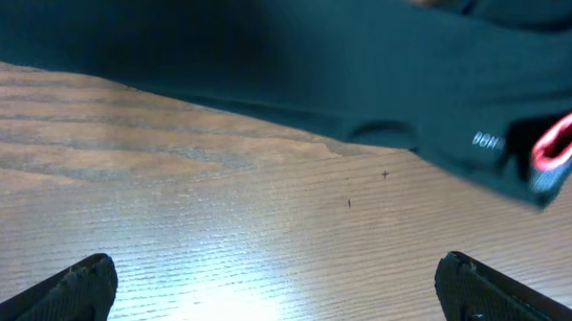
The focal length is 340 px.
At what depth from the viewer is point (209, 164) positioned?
9.12 inches

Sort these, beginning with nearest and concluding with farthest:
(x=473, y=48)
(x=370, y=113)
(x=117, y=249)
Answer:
(x=117, y=249), (x=370, y=113), (x=473, y=48)

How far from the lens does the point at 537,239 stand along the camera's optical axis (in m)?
0.328

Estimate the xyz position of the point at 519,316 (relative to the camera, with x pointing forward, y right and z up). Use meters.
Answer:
(0.067, 0.045, -0.030)

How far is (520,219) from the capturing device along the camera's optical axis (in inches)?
12.62

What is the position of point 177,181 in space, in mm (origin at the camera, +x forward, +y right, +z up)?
(225, -72, -14)

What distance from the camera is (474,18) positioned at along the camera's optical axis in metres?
0.292

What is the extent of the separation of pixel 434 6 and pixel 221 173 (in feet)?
0.742

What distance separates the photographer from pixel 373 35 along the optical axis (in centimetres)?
26.5

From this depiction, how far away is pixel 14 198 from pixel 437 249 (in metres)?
0.308

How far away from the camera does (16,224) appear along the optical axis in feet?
0.645

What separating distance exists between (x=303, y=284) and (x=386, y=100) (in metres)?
0.155

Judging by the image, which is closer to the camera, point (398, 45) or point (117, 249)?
point (117, 249)

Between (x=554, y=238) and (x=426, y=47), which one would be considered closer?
(x=426, y=47)

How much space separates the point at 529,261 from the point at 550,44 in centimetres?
20.3

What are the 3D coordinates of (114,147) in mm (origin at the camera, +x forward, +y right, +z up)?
(213, -109, 8)

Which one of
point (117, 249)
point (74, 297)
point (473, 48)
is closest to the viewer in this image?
point (74, 297)

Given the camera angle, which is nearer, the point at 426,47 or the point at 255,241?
the point at 255,241

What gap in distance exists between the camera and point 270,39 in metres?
0.240

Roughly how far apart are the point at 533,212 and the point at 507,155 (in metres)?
0.070

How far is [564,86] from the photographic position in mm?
320

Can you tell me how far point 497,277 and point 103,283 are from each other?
97 millimetres

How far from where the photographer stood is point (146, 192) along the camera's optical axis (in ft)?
0.719
